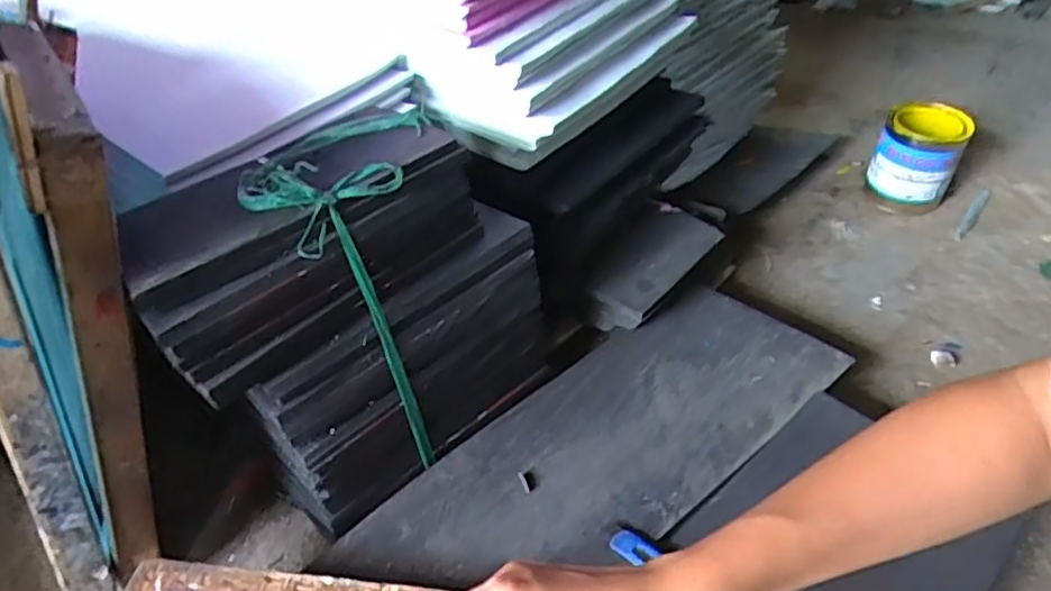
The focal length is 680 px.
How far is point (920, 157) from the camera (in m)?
0.95
